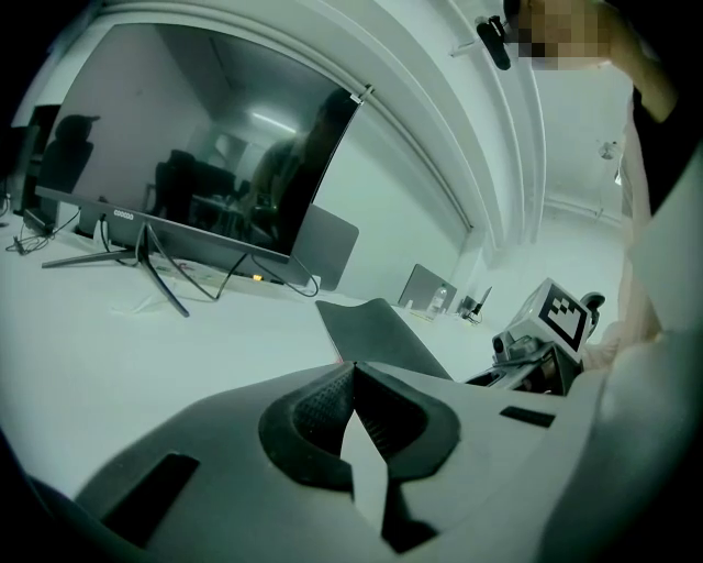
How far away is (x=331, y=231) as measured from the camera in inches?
19.26

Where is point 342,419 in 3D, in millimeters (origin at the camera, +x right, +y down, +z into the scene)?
(-7, 81, 80)

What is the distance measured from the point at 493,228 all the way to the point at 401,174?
5.661ft

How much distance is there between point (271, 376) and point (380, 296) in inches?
40.67

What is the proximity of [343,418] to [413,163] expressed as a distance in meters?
1.29

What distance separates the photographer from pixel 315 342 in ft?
0.92

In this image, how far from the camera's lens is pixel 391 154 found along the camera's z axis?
830 mm

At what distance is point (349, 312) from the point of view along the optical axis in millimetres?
481

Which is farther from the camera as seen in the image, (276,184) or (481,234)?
(481,234)

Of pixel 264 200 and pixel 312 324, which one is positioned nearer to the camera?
pixel 264 200

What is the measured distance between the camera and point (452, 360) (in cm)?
42.3

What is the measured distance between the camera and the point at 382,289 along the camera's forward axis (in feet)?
3.78

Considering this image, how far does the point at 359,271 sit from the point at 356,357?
732 millimetres

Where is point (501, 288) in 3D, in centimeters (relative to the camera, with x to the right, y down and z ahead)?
(223.1, 11.5, 201.1)

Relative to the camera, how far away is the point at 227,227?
8.88 inches

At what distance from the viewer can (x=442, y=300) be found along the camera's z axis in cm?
88.3

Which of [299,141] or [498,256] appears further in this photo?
[498,256]

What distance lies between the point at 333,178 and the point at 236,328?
75.1 cm

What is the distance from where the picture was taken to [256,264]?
39.4cm

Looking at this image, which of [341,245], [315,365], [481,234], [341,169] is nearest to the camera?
[315,365]

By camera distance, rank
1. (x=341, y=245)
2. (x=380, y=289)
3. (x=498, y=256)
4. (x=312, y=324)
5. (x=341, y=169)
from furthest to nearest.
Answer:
(x=498, y=256) → (x=380, y=289) → (x=341, y=169) → (x=341, y=245) → (x=312, y=324)

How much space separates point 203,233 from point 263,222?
0.329 ft

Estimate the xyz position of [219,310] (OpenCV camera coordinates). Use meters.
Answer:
(-0.226, 0.050, 0.232)
